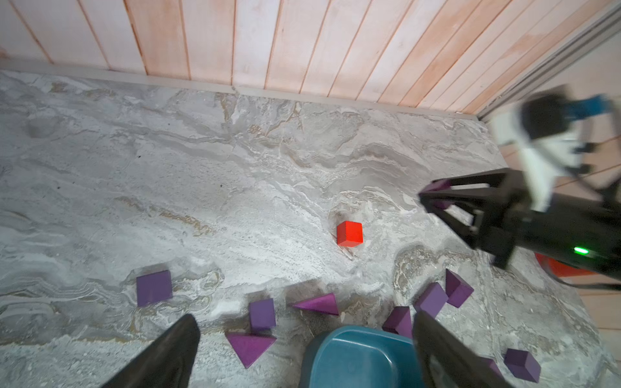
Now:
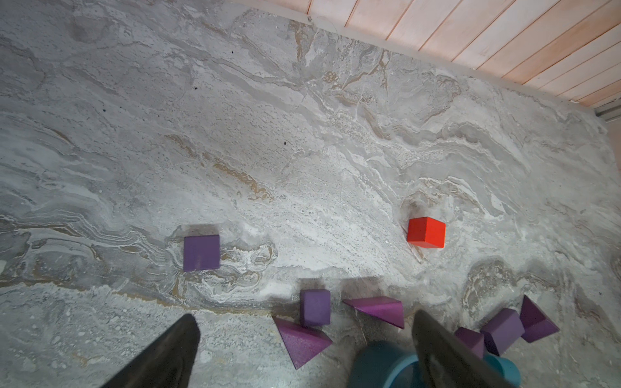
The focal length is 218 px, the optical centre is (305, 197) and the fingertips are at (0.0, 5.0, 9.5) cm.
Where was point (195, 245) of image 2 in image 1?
[147, 283]
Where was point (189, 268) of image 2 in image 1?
[142, 304]
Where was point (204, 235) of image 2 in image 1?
[154, 273]
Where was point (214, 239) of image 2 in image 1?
[164, 275]
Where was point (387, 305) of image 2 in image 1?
[321, 298]
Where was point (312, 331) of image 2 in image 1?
[261, 336]
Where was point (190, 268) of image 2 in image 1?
[143, 304]
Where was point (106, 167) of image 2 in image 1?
[62, 233]
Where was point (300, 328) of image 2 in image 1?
[251, 336]
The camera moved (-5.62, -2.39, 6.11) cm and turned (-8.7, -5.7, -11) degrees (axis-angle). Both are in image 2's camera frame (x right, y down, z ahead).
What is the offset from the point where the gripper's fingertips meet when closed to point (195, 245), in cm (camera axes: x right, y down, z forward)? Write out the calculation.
Same point in image 1: (147, 283)
Lens distortion: small, but non-square pixels can throw off triangulation
Depth: about 19.7 cm
Right of the camera: about -9.9 cm
Down from the camera: about 4.0 cm
Offset = (right, down, depth) - fingertips = (-9.9, 4.0, 19.7) - (0.0, 5.0, 9.5) = (-9.9, -1.0, 10.2) cm
Between the fingers? no
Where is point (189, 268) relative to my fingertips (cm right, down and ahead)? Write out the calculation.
Same point in image 1: (142, 304)
Lens distortion: small, but non-square pixels can throw off triangulation
Depth: about 19.3 cm
Right of the camera: about -10.3 cm
Down from the camera: about 5.9 cm
Offset = (right, down, depth) - fingertips = (-10.3, 5.9, 19.3) - (0.0, 5.0, 9.5) = (-10.3, 0.9, 9.8) cm
Between the fingers? no
